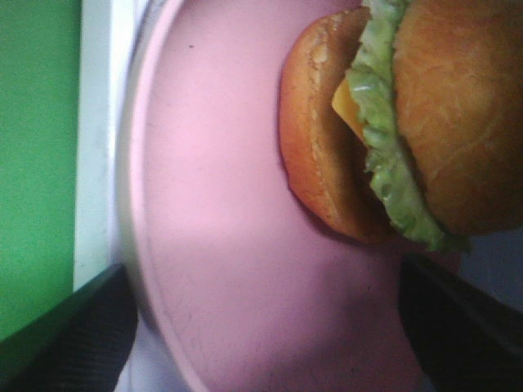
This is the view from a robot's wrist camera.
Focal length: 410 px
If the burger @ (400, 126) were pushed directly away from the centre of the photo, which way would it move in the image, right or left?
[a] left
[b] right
[b]

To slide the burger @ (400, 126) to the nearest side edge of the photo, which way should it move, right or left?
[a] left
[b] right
[b]

